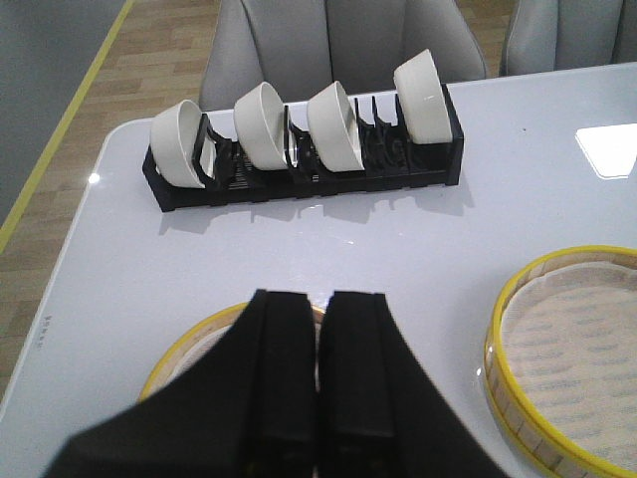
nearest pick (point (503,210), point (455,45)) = point (503,210)
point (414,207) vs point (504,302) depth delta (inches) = 7.1
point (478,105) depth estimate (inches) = 29.7
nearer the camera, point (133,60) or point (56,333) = point (56,333)
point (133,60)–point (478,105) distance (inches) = 97.4
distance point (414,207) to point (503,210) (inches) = 4.2
